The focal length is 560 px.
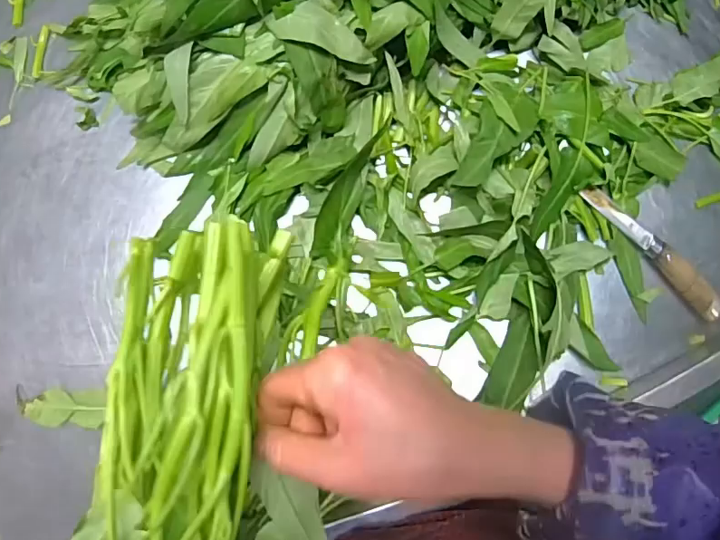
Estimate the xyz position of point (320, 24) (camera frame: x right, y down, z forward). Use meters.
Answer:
(-0.018, -0.188, 0.403)

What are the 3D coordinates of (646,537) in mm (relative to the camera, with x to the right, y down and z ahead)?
(141, 109, 211)

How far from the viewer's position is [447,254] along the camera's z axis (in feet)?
1.447

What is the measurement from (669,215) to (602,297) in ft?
0.360

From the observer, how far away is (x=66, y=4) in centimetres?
49.2

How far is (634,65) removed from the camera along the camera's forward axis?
47.2 centimetres

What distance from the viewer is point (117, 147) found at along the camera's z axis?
474 millimetres

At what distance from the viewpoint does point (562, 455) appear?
22.5cm

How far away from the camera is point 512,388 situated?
0.438 metres

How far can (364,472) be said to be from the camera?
220 mm

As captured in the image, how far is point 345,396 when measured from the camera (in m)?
0.227

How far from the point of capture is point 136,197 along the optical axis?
1.531 feet

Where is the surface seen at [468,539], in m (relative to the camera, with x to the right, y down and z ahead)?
(0.084, 0.174, 0.345)
